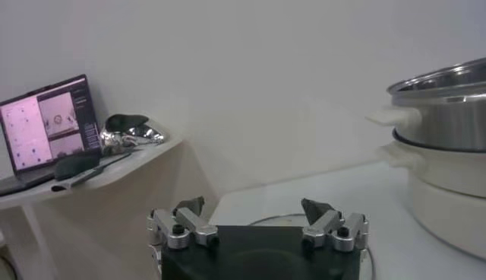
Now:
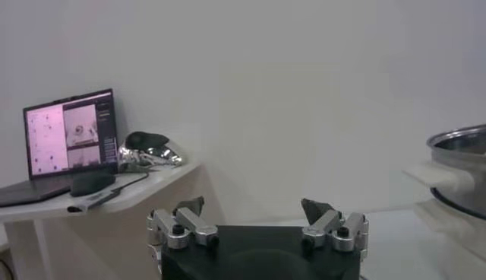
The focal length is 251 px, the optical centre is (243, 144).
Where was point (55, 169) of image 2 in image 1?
[39, 161]
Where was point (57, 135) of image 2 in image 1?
[36, 127]
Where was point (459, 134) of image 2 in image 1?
[416, 81]
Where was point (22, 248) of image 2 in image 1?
[18, 240]
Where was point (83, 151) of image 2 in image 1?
[65, 140]
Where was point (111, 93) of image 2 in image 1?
[85, 79]
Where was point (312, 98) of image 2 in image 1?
[285, 63]
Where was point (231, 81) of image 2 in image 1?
[204, 53]
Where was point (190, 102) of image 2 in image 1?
[166, 79]
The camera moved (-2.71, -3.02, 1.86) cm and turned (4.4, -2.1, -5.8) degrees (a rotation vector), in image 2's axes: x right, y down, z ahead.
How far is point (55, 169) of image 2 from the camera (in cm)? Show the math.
In image 1: (39, 161)
Lens distortion: small
With the camera's turn undone = (39, 161) rotated by (-4.4, 2.1, 5.8) degrees = (51, 160)
Shift in y = 160 - 169 = -9 px, too small to triangulate
Depth by eye ≈ 84.8 cm
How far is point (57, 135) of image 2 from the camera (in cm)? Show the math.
In image 1: (36, 127)
Lens distortion: small
With the camera's turn undone = (36, 127) rotated by (-4.4, 2.1, 5.8) degrees = (54, 127)
Shift in y = 127 - 135 = -8 px, too small to triangulate
Depth by eye ≈ 85.6 cm
